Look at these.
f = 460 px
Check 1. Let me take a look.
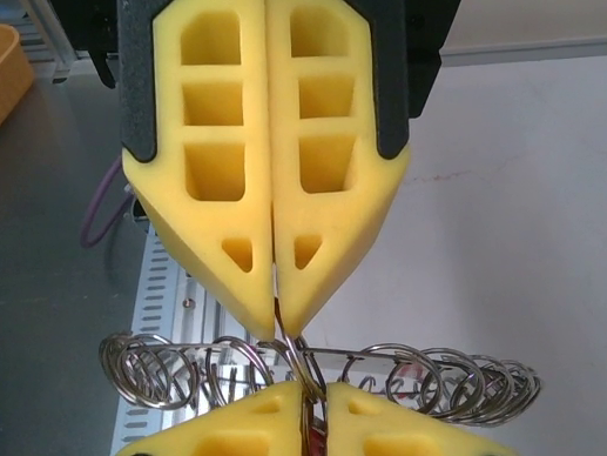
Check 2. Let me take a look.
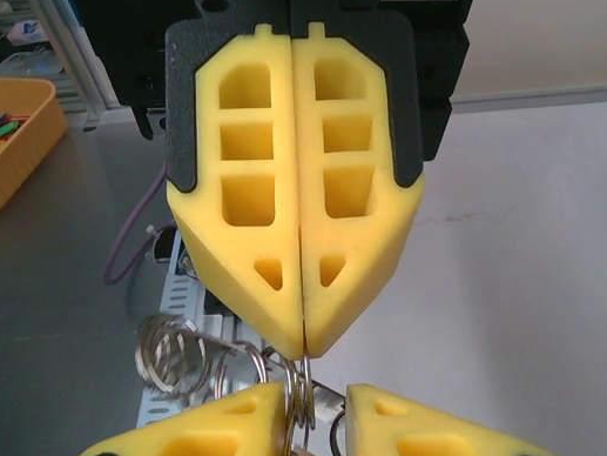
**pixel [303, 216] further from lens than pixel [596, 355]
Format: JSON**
{"answer": false}

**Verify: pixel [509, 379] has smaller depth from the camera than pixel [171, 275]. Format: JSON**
{"answer": true}

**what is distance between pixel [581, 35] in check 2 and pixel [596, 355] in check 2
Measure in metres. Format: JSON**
{"answer_m": 0.514}

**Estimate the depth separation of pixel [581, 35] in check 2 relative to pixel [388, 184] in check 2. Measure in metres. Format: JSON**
{"answer_m": 0.596}

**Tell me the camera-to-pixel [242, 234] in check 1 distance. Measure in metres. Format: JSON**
{"answer_m": 0.078}

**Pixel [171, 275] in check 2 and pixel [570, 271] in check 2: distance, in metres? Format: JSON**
{"answer_m": 0.423}

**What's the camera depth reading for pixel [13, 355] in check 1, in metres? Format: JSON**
{"answer_m": 0.425}

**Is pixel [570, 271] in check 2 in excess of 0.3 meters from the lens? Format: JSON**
{"answer": true}

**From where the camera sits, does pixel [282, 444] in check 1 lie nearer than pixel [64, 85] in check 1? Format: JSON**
{"answer": true}

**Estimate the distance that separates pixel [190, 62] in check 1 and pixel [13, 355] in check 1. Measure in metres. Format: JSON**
{"answer_m": 0.446}

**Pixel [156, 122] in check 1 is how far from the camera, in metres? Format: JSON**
{"answer_m": 0.080}

